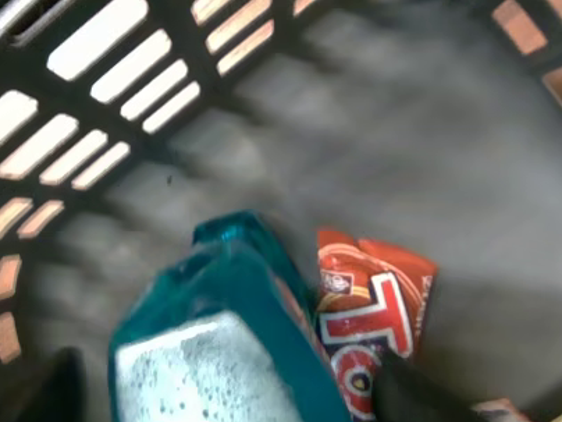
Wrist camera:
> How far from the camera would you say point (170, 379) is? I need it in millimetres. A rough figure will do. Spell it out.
Eighty-six millimetres.
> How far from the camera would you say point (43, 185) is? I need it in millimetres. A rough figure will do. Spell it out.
One hundred forty-two millimetres.
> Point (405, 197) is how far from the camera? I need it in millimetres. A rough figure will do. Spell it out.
One hundred ninety-eight millimetres.
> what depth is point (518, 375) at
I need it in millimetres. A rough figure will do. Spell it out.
Two hundred three millimetres.
